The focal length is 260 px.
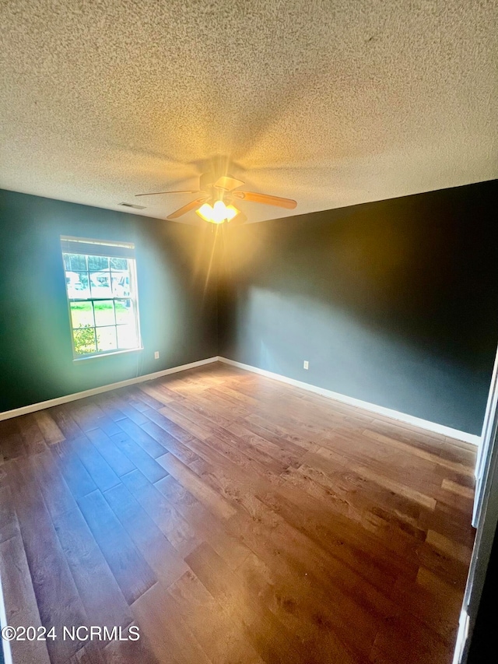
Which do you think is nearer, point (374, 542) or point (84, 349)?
point (374, 542)

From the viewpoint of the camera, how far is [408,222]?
268 centimetres

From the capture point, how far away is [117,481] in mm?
2023

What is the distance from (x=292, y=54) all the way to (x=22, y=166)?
2.31m

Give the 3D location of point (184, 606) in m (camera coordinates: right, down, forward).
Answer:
(-0.31, 1.33, 1.25)

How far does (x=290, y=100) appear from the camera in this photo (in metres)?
1.29

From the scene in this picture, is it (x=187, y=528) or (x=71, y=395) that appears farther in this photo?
(x=71, y=395)

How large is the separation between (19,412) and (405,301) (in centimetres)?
448

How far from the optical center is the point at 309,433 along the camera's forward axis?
2682mm

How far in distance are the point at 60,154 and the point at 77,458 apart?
244 cm

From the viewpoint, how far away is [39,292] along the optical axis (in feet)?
9.75

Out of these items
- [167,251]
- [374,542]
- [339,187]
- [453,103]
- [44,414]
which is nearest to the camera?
[453,103]

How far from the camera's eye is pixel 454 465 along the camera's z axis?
7.34ft

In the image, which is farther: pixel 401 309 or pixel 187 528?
pixel 401 309

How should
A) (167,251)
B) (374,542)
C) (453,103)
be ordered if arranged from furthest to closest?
1. (167,251)
2. (374,542)
3. (453,103)

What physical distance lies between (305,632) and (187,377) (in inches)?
133

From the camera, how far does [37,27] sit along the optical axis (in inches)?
36.3

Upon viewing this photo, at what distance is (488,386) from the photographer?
2.38 metres

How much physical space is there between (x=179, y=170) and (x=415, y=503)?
10.2 feet

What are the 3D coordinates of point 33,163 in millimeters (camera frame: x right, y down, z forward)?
(-1699, -1333, 2031)

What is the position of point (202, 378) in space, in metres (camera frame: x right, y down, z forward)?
(-0.75, 0.75, 4.15)

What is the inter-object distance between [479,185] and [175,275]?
3.78 meters

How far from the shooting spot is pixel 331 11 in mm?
862
